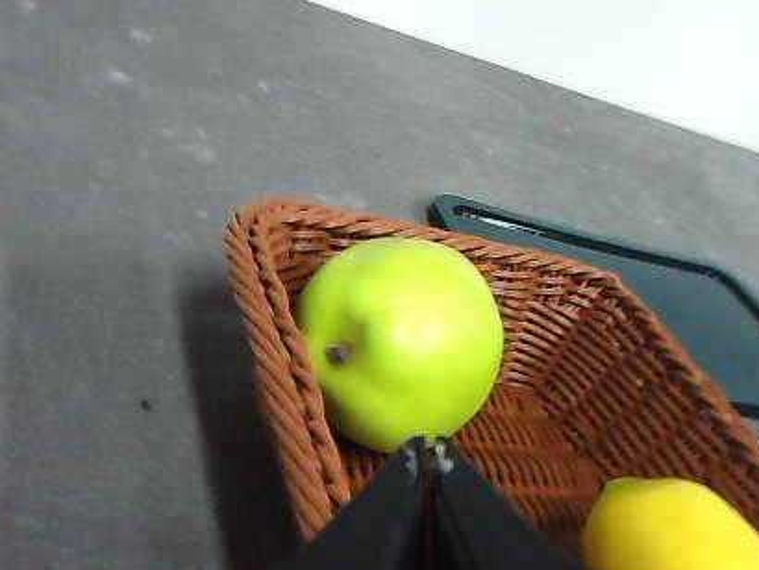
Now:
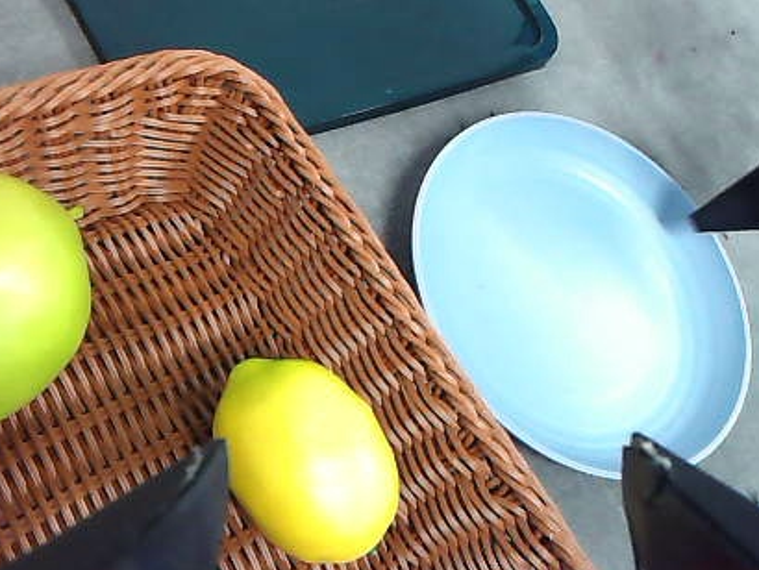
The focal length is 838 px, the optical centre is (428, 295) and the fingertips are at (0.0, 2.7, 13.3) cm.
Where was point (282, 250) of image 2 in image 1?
[637, 435]
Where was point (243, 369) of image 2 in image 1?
[622, 484]
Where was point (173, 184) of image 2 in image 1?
[532, 373]
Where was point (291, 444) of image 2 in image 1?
[688, 533]
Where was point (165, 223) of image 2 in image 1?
[522, 402]
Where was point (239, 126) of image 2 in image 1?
[608, 326]
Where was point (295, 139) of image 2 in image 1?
[664, 337]
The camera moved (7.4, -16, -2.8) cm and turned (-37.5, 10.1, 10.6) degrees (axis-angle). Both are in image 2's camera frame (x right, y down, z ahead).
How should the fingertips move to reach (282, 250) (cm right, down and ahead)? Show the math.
In image 1: (637, 435)
Lens distortion: small
With the camera's turn undone = (637, 435) rotated by (37.5, -10.1, -10.6) degrees = (465, -178)
Disparity in y = -178 - 250 = -428 px
Pixels from centre = -178 - 295 = -473 px
Depth = (focal length · move down - pixels from centre · move ahead) / disparity = (838 · (-16) - (-473) · (-2.8)) / (-428) = (-13408 - 1324.4) / (-428) = -14732.4 / (-428) = 34.4 cm
Right of the camera = (x - centre x) · depth / focal length = (282 - 428) · 34.4 / 838 = -6.0 cm
Down from the camera = (y - centre y) · depth / focal length = (250 - 295) · 34.4 / 838 = -1.8 cm
Offset = (right, down, depth) - fingertips = (-6.0, -1.8, 34.4) - (0.0, 2.7, 13.3) = (-6.0, -4.5, 21.1) cm
Between the fingers? no
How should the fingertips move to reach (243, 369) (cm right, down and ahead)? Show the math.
In image 1: (622, 484)
Lens distortion: small
With the camera's turn undone = (622, 484) rotated by (37.5, -10.1, -10.6) degrees = (455, -117)
Disparity in y = -117 - 369 = -486 px
Pixels from centre = -117 - 295 = -412 px
Depth = (focal length · move down - pixels from centre · move ahead) / disparity = (838 · (-16) - (-412) · (-2.8)) / (-486) = (-13408 - 1153.6) / (-486) = -14561.6 / (-486) = 30.0 cm
Right of the camera = (x - centre x) · depth / focal length = (243 - 428) · 30.0 / 838 = -6.6 cm
Down from the camera = (y - centre y) · depth / focal length = (369 - 295) · 30.0 / 838 = 2.6 cm
Offset = (right, down, depth) - fingertips = (-6.6, 2.6, 30.0) - (0.0, 2.7, 13.3) = (-6.6, -0.1, 16.7) cm
Between the fingers? no
